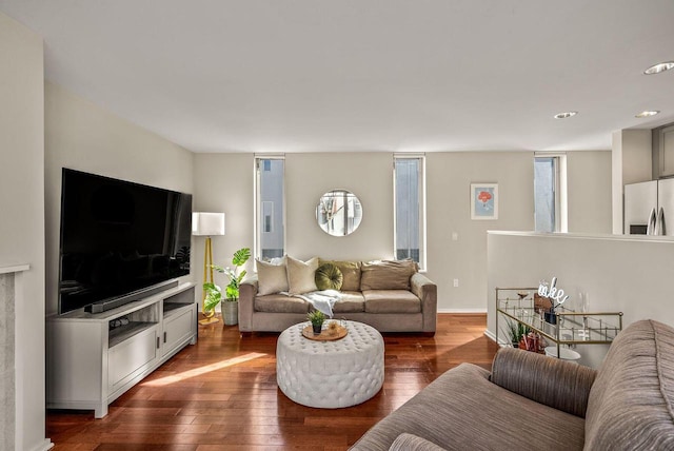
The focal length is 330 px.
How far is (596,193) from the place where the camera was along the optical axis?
4891mm

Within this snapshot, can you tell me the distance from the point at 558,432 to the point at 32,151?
9.74ft

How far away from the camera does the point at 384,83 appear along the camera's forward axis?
2.51 metres

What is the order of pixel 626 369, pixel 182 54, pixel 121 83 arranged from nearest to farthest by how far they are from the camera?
1. pixel 626 369
2. pixel 182 54
3. pixel 121 83

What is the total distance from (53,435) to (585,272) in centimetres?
392

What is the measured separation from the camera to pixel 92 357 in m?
2.29

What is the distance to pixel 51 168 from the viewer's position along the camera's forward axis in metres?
2.49

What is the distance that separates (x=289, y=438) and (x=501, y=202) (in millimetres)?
4344

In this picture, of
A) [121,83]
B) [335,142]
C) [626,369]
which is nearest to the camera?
[626,369]

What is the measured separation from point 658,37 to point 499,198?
317 centimetres

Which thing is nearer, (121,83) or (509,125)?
(121,83)

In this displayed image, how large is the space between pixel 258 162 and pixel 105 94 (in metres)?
2.40

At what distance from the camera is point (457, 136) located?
4.06 meters

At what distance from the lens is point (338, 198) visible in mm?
4941

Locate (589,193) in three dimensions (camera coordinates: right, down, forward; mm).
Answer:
(3758, -479, 4887)

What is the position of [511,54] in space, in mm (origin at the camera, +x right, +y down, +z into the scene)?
(1106, -1086, 2082)

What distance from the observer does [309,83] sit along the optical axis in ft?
8.24

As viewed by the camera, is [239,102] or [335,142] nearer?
[239,102]

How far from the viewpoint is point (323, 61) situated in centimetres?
217

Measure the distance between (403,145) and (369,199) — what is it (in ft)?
3.07

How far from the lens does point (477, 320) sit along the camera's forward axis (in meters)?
4.51

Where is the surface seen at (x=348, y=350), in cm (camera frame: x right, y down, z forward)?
(8, 94, 248)

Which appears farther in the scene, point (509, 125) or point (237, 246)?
point (237, 246)
